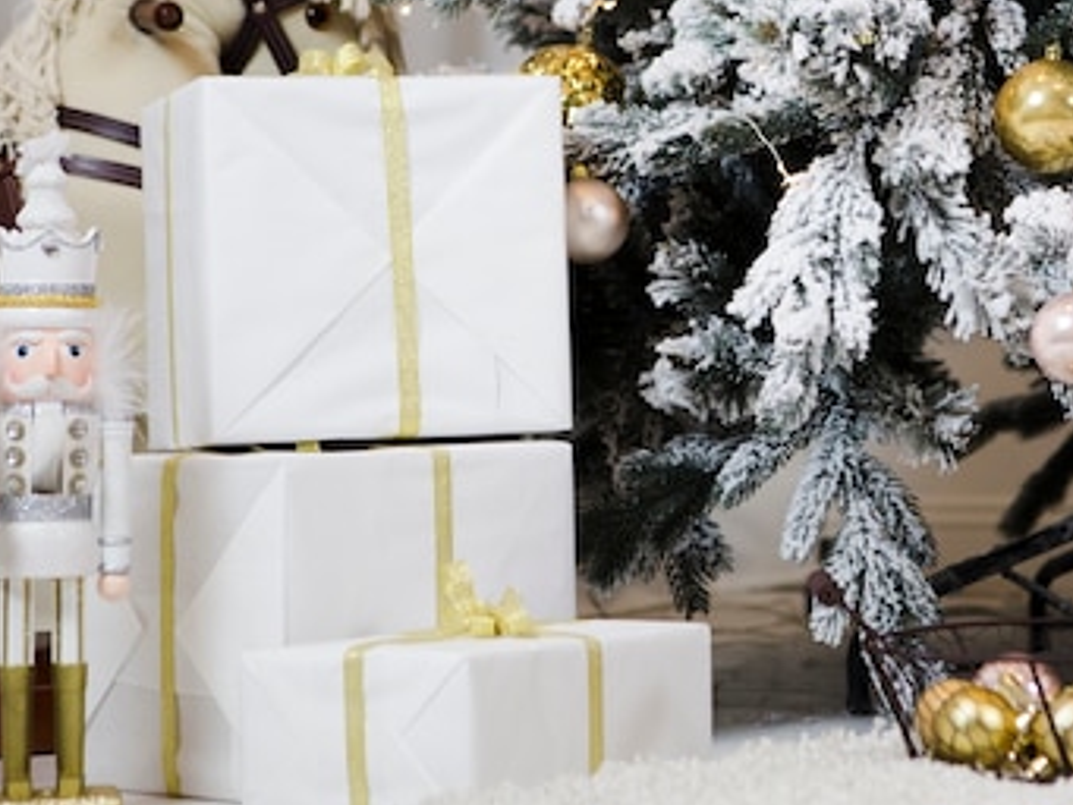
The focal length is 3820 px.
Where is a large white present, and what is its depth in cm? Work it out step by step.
Position in the image: (300, 580)
Edge pixels: (92, 680), (571, 448)
Apparent span = √((571 − 92)² + (680 − 448)²) = 532 px
Real span ≈ 36.5 cm
Depth = focal length × real span ÷ apparent span = 3820 × 36.5 ÷ 532 = 262.1 cm
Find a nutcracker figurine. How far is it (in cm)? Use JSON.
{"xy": [39, 488], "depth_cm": 252.4}
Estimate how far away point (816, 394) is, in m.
2.758
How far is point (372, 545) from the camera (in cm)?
260.2
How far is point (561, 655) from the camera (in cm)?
251.8
